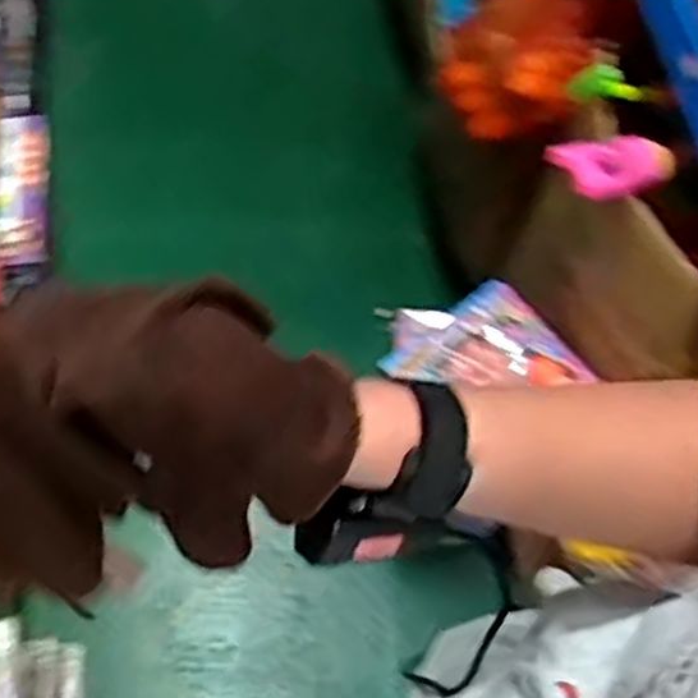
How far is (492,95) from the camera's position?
124.8 cm

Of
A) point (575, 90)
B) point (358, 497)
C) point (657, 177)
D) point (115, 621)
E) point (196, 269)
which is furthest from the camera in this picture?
point (196, 269)

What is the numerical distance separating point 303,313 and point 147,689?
29.34 inches

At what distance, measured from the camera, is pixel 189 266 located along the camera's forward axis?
1.96 m

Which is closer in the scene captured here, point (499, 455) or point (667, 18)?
point (499, 455)

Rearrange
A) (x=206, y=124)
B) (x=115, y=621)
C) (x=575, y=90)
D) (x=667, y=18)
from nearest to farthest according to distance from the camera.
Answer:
(x=667, y=18), (x=575, y=90), (x=115, y=621), (x=206, y=124)

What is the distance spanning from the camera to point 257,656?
1.53 meters

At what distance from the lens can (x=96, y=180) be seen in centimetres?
188.2

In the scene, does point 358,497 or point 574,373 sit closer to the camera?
point 358,497

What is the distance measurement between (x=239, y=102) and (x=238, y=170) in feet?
0.49

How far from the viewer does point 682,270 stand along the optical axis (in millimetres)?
1047

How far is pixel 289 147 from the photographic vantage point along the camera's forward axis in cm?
171.7

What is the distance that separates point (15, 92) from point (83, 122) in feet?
1.05

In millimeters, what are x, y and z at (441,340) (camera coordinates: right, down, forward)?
(124, -12, 1273)

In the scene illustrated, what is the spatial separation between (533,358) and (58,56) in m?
1.10

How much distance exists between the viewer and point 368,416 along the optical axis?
0.42m

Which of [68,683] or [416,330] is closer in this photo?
[68,683]

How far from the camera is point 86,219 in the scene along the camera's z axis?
76.03 inches

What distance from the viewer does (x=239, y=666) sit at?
1.52 m

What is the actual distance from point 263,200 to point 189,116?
0.21 metres

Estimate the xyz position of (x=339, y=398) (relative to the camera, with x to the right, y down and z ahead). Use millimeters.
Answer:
(-4, 20, 390)

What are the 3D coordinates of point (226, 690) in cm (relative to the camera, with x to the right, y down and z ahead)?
(-19.0, 52.5, 150.0)

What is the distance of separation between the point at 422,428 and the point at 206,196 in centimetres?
150.2
